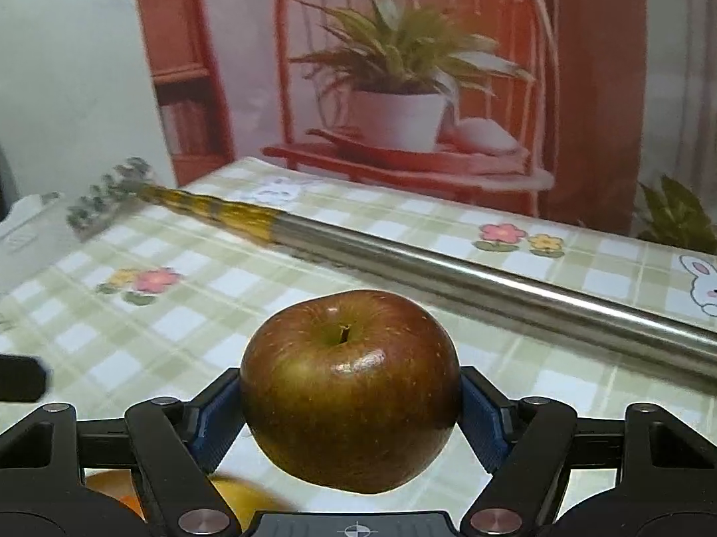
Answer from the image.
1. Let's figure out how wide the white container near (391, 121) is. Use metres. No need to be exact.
0.08 metres.
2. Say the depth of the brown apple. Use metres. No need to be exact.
0.10 metres.
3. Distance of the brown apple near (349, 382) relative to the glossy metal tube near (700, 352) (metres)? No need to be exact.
0.24 metres.
